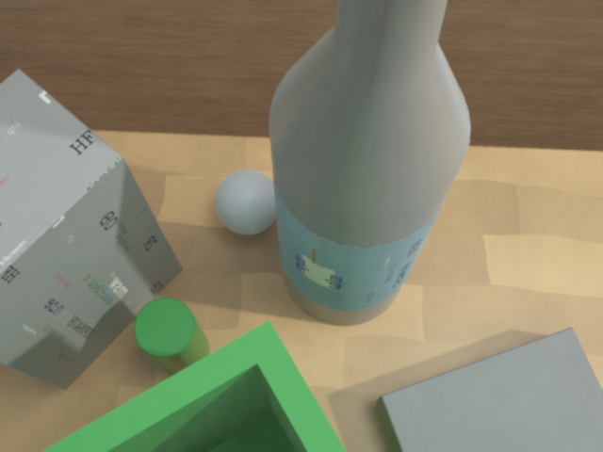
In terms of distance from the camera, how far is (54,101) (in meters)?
0.30

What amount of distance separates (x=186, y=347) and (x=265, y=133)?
0.57 meters

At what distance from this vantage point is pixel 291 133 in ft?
0.84

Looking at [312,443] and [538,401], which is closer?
[312,443]

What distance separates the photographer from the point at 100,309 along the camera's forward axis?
383mm

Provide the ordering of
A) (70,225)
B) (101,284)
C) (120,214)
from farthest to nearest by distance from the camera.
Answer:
(101,284) → (120,214) → (70,225)

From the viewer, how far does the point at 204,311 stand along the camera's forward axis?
17.26 inches

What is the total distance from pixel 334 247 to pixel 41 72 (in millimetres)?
609

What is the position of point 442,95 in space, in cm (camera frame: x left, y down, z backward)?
(-4.6, -4.3, -23.7)

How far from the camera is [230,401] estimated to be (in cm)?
29.9

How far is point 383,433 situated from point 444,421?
0.04m

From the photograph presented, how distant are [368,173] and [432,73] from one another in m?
0.04

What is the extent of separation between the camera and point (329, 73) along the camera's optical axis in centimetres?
22.9

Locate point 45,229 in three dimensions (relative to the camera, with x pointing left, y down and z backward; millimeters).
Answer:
(101, 1, -286)

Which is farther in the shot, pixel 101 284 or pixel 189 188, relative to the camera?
pixel 189 188

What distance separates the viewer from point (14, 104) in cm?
30.5

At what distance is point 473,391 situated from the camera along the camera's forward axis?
1.294 feet
